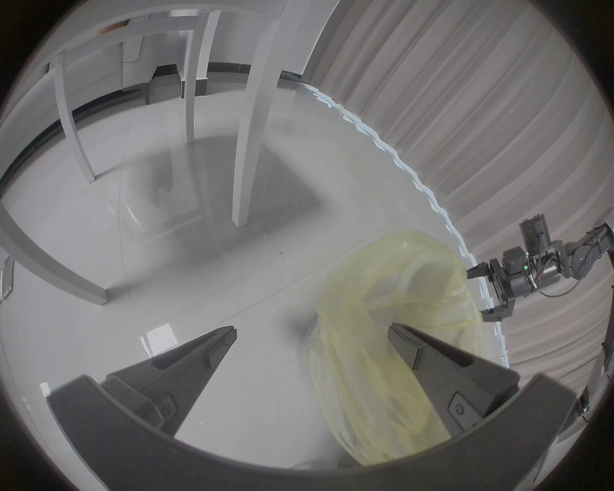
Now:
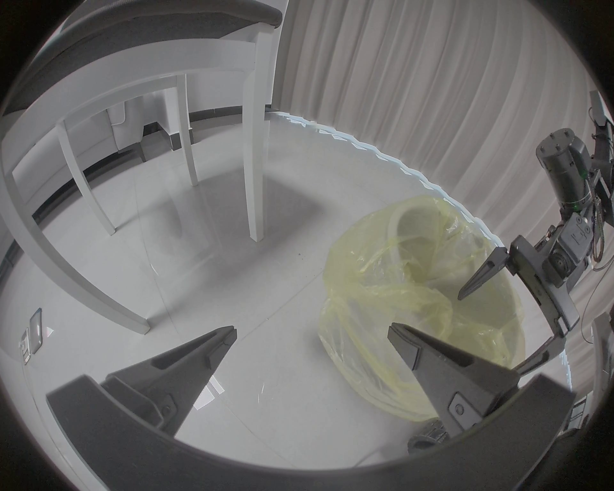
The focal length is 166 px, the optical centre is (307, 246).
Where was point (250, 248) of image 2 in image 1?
[229, 232]
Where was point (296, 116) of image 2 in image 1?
[325, 95]
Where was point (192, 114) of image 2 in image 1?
[213, 64]
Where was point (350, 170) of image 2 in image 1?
[364, 169]
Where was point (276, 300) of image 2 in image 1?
[243, 299]
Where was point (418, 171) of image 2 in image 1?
[430, 190]
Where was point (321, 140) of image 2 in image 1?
[343, 127]
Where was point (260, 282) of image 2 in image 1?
[231, 275]
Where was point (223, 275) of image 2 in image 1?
[192, 258]
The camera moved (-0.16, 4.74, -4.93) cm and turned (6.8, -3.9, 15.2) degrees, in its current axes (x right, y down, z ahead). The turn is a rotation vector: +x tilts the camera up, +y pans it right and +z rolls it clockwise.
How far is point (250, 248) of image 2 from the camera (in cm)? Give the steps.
In image 1: (229, 232)
Lens distortion: small
Without the rotation = (229, 232) rotated by (-6.8, 3.9, -15.2) degrees = (244, 271)
Shift in y = 271 - 248 = 23 px
Pixels from centre = 271 - 246 = 25 px
Depth = (focal length * move down - pixels from centre * move ahead) / shift = (166 * 4.74 - 25 * (-4.93)) / 23 = (786.84 - (-123.25)) / 23 = 910.09 / 23 = 39.6 cm
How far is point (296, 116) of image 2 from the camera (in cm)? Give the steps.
In image 1: (325, 95)
Lens distortion: too large to triangulate
Estimated depth ~ 144.5 cm
